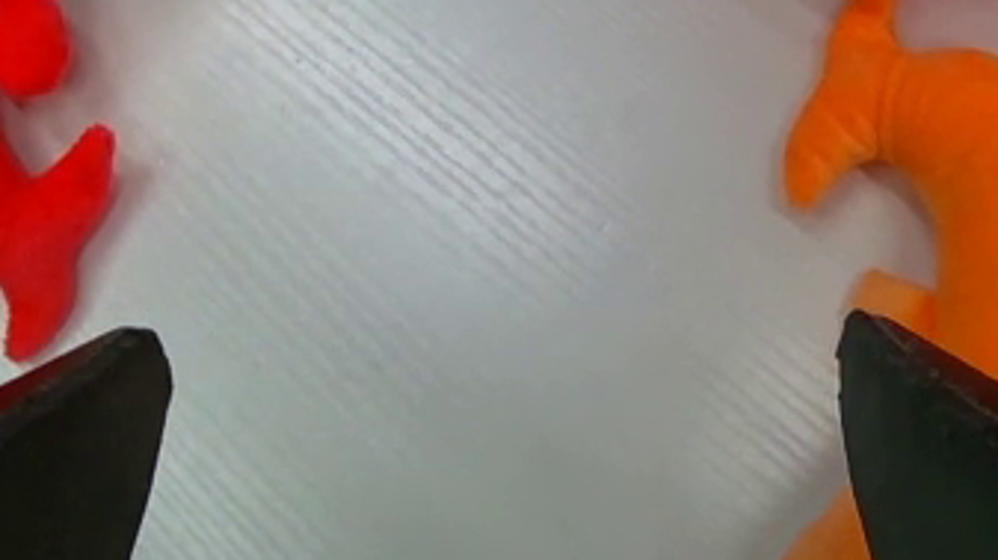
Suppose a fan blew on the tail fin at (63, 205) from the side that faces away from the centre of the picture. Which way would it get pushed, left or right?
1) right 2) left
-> 1
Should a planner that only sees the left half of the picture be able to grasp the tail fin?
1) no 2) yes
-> 2
